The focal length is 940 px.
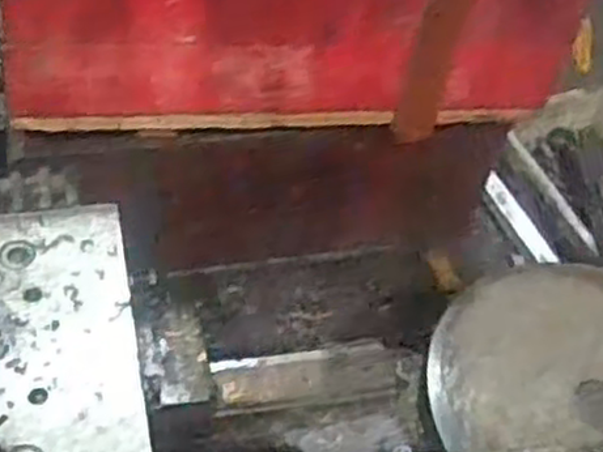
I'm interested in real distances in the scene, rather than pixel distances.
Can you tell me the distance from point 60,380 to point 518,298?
277 mm

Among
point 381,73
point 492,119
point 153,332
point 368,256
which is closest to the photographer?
point 153,332

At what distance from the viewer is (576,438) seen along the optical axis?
0.519 meters

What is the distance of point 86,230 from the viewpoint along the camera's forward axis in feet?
1.644

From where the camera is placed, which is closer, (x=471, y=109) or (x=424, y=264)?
(x=471, y=109)

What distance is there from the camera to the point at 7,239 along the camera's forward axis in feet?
1.613

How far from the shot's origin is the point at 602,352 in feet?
1.853

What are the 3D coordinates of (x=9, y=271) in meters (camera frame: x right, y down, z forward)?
(-0.151, 0.024, 0.479)

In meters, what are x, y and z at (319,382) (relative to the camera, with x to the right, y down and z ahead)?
(0.010, 0.089, 0.553)

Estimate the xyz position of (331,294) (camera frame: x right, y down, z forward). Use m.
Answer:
(0.023, 0.053, 0.744)

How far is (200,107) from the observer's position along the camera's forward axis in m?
0.566

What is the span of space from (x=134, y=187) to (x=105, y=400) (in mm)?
202

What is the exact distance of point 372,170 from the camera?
2.194 feet

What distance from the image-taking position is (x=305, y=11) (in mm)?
545

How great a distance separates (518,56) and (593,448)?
0.783 ft

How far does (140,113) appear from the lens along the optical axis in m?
0.561

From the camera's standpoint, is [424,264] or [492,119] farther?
[424,264]

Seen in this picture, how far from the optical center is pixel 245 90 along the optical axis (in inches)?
22.51

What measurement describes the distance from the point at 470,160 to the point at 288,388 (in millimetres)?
250

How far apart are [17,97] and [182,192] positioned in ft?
0.463

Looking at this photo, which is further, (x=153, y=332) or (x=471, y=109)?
(x=471, y=109)

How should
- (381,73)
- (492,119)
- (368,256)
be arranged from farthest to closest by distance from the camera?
1. (368,256)
2. (492,119)
3. (381,73)

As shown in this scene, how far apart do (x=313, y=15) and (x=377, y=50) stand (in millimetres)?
51
